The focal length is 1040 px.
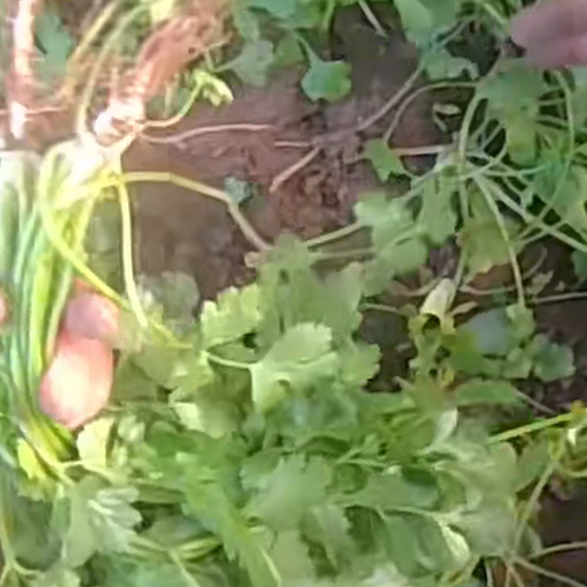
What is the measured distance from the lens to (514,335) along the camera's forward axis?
1.852 ft

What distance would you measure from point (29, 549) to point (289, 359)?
10.5 centimetres

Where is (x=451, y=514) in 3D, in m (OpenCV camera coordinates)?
(0.062, 0.086, 0.408)

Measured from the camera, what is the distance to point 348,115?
57.3cm

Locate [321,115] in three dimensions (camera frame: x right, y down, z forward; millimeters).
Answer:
(16, -100, 582)

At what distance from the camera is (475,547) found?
16.22 inches

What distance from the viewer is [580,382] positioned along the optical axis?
577 millimetres

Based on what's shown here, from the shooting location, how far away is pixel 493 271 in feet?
1.88

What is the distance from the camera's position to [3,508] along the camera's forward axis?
1.107 feet

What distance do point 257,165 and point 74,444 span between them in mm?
272

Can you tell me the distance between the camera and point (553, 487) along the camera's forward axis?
23.40 inches

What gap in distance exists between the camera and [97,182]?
0.29 metres

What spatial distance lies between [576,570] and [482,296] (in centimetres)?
16.9

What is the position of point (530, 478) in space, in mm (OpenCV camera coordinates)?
(130, 101, 572)

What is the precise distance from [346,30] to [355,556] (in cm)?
28.4

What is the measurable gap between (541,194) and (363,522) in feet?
0.70

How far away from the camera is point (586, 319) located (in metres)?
0.58

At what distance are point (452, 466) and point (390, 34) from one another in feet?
0.78
